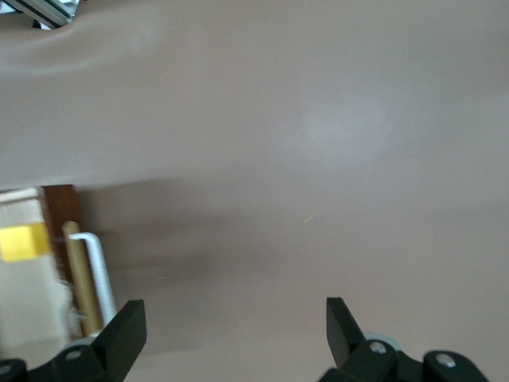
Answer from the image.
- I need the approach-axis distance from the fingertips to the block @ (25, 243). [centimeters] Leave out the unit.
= 28.4
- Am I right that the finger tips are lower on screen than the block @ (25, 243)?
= yes
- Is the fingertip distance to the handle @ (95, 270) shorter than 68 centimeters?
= yes
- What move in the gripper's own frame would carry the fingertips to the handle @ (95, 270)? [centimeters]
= 23.3 to the left, 9.6 down and 29.8 forward
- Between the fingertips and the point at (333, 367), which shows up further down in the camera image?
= the point at (333, 367)
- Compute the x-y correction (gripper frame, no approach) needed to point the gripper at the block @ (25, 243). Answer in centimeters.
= 32.7 to the left and 4.8 down
